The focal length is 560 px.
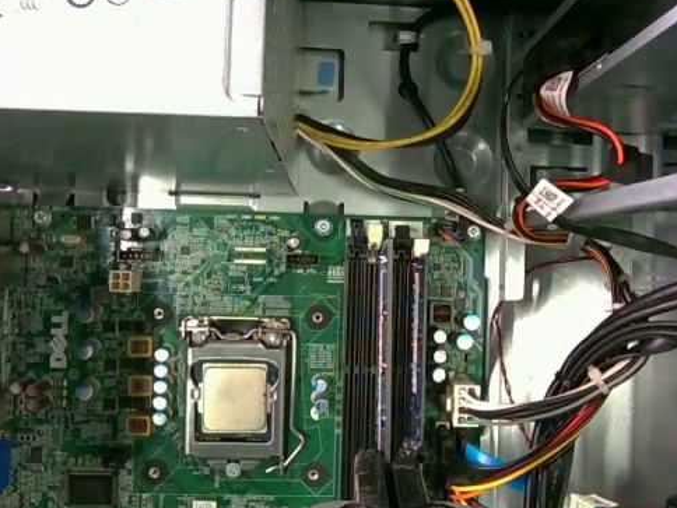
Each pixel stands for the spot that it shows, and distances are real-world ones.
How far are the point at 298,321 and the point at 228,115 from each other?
15.4 cm

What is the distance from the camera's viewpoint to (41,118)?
13.3 cm

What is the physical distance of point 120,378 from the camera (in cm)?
26.3

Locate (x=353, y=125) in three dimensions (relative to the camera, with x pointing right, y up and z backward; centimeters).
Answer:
(0.7, 6.5, -28.0)

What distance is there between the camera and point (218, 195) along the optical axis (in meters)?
0.273

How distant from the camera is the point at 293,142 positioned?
0.233 m

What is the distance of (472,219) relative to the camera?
26.0cm

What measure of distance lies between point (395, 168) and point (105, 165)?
0.138m

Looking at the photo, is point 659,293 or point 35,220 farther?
point 35,220

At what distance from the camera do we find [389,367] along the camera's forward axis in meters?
0.258

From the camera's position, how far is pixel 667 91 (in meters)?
0.210

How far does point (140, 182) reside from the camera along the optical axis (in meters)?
0.241

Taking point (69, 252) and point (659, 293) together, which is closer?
point (659, 293)

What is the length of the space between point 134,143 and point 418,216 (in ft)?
0.496

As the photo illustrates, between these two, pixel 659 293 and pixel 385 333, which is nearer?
pixel 659 293

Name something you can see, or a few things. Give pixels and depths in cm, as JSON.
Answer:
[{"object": "power supply", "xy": [76, 28], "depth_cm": 12.4}, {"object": "processor", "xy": [232, 398], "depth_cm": 25.8}]

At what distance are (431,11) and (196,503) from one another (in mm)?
267

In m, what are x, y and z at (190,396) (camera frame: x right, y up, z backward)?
(-0.068, -0.066, -0.258)
